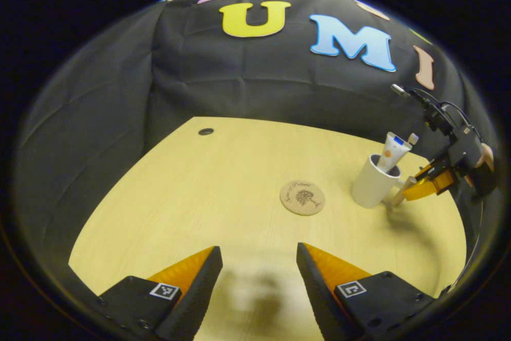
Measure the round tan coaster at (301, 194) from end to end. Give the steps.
Actual span ≈ 9.6 cm
Edges: (280, 192), (324, 203)
Span in the image = √((324 − 280)² + (203 − 192)²) = 45 px
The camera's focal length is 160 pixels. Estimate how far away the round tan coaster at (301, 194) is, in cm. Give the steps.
Distance from the camera = focal length × actual span ÷ span in the image = 160 × 9.6 ÷ 45 = 34.1 cm
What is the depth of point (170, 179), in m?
0.349
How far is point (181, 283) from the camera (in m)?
0.075
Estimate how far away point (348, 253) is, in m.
0.228
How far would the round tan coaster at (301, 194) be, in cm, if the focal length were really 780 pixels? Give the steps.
Distance from the camera = focal length × actual span ÷ span in the image = 780 × 9.6 ÷ 45 = 166.4 cm
